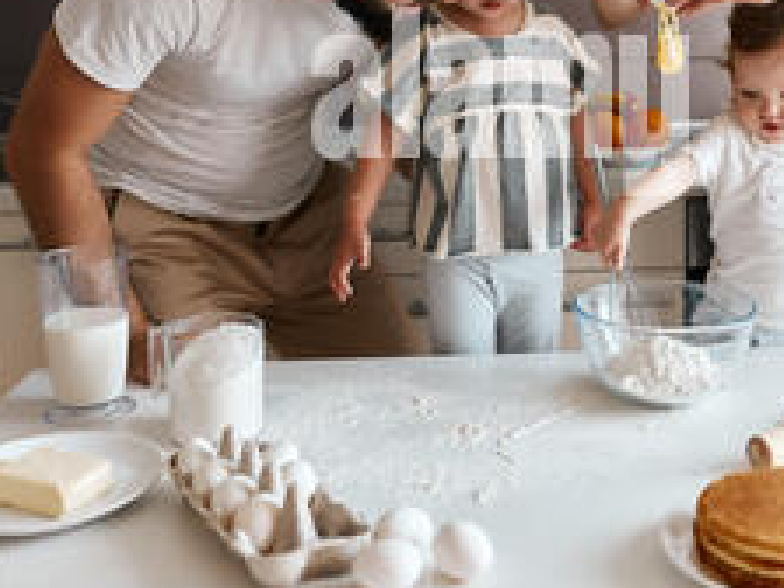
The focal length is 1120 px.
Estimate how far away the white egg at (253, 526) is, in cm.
74.3
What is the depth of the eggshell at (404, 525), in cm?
74.8
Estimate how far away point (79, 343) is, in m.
1.03
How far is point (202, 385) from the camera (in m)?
0.95
